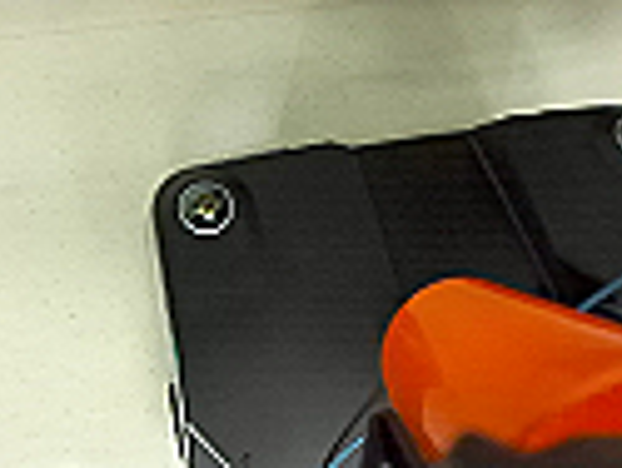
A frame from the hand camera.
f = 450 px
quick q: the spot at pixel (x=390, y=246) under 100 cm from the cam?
yes

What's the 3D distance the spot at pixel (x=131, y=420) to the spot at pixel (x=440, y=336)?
62.0 cm

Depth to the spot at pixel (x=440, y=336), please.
17.8 cm

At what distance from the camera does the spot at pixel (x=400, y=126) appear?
84.6 cm

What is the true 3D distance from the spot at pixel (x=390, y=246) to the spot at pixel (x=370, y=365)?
13.7 cm

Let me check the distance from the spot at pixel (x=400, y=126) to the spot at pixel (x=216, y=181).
49.2 cm

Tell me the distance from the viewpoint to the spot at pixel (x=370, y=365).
42.6 cm

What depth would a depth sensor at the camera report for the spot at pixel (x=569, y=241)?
50.2 cm

